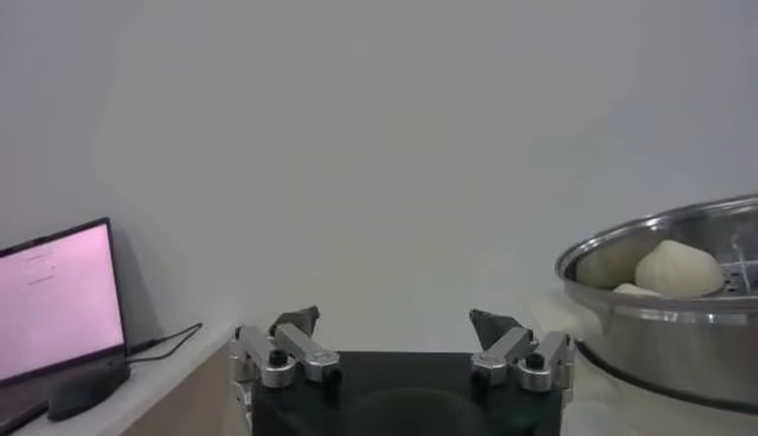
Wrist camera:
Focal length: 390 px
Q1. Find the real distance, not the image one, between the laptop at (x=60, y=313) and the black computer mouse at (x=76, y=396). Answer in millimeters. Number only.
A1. 295

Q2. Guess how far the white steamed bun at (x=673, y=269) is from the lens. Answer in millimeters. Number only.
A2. 407

